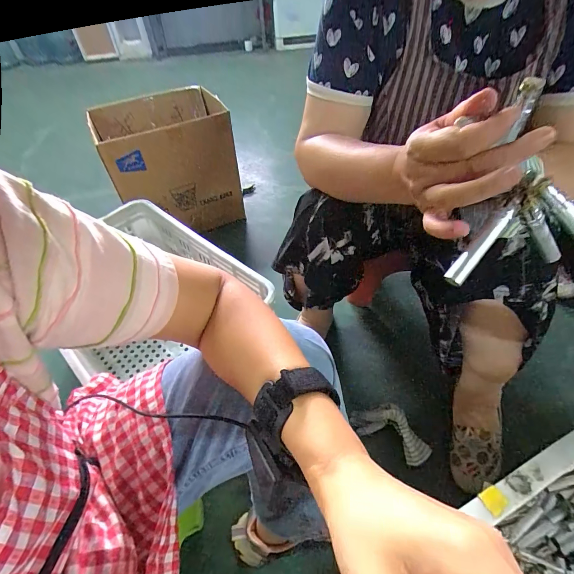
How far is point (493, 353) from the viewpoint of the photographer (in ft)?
1.816

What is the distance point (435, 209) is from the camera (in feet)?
0.964

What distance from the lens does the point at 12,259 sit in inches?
6.97

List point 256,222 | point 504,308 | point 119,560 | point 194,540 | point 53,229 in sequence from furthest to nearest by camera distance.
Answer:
point 256,222 → point 194,540 → point 504,308 → point 119,560 → point 53,229

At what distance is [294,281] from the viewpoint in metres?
0.600

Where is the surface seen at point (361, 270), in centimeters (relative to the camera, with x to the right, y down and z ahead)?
(12.9, -2.8, 57.7)

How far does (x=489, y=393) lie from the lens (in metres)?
0.639

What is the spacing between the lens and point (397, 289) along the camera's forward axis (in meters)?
0.900

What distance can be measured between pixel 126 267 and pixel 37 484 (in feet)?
0.479

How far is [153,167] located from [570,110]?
962 millimetres

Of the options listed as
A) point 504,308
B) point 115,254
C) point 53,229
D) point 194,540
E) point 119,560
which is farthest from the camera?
point 194,540

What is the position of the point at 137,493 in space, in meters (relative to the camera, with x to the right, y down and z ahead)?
(-0.161, 0.223, 0.361)

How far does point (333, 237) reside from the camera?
1.616ft

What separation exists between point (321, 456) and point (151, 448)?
0.235 meters

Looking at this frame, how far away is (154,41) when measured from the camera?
2.196m

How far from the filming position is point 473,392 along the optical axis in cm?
65.6

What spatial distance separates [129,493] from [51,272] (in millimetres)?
289

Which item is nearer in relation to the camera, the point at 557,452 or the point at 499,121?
the point at 499,121

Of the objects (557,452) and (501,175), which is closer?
(501,175)

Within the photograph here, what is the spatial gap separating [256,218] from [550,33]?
948mm

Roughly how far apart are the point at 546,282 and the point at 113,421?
1.876 feet

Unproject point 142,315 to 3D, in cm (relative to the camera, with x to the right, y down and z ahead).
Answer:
(-10.7, 2.1, 24.8)

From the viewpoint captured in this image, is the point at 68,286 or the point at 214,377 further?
the point at 214,377
